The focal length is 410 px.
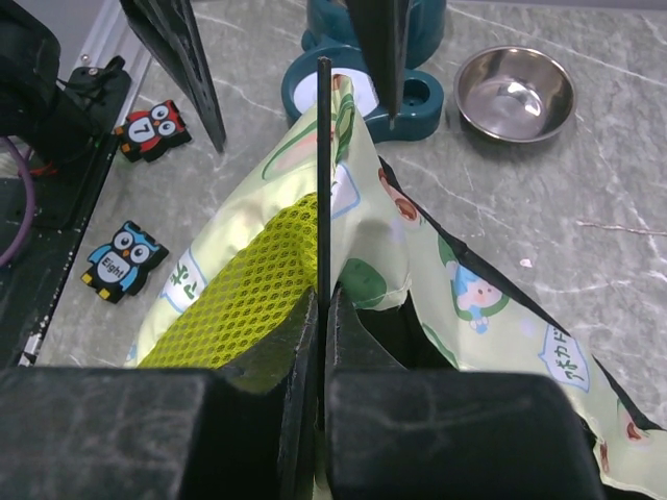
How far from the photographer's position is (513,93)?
434mm

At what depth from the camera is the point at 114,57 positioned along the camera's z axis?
466 mm

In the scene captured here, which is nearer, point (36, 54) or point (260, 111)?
point (36, 54)

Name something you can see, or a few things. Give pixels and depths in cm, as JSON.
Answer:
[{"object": "steel bowl", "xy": [514, 92], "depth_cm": 43.4}, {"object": "teal feeder", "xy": [422, 99], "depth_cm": 42.1}, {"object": "blue owl card", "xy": [117, 260], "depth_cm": 38.0}]

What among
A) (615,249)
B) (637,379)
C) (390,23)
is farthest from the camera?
(615,249)

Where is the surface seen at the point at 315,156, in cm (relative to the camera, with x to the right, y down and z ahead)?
(-0.9, -3.1, 13.8)

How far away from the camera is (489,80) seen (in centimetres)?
43.6

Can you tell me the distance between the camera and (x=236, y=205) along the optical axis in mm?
151

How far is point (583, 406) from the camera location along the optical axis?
8.09 inches

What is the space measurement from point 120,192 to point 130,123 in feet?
0.25

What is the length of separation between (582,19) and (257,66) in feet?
1.26

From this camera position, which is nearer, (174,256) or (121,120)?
(174,256)

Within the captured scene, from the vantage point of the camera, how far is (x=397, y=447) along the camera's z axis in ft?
0.10

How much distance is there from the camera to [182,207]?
416 mm

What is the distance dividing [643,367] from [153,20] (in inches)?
16.52

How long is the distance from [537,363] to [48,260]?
1.438 feet

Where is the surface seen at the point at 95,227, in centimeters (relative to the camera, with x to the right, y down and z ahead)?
(-25.1, -2.0, 41.4)

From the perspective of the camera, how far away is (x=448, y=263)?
216 mm
